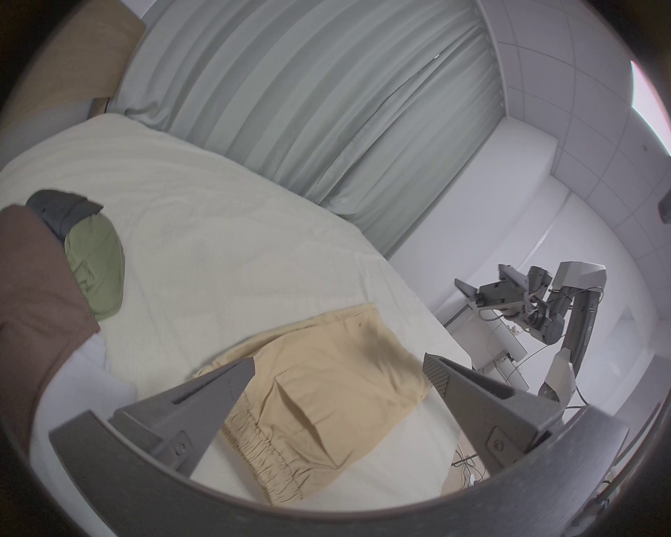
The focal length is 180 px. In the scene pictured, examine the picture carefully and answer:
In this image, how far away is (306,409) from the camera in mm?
170

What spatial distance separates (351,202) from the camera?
1453 millimetres

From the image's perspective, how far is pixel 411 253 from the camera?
2071 millimetres

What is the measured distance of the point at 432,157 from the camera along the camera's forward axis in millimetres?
1432

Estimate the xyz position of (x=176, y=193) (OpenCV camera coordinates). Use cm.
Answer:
(-38.6, -18.3, 33.2)

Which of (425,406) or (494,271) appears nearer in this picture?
(425,406)

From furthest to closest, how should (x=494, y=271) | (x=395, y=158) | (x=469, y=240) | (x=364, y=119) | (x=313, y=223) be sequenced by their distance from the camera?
(x=494, y=271)
(x=469, y=240)
(x=395, y=158)
(x=364, y=119)
(x=313, y=223)

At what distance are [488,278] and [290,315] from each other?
2678 mm

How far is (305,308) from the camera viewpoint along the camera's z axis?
36.2 cm

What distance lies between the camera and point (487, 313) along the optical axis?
172.1 cm

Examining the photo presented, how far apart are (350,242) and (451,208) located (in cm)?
156.4

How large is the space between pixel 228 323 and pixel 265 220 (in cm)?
40.3

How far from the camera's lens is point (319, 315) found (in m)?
0.371

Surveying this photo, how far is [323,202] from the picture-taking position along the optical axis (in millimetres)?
1395

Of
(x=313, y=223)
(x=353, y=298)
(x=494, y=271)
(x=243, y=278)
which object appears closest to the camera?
(x=243, y=278)

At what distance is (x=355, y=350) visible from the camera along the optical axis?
34.1cm

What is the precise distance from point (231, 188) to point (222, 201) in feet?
0.490

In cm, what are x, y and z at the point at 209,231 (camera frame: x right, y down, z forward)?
(-26.6, -8.0, 33.4)

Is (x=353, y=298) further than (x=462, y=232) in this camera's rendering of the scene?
No

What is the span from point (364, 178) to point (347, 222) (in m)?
0.404

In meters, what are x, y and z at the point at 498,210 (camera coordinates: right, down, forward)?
(1.762, -0.631, 1.485)

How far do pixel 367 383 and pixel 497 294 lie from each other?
0.343m
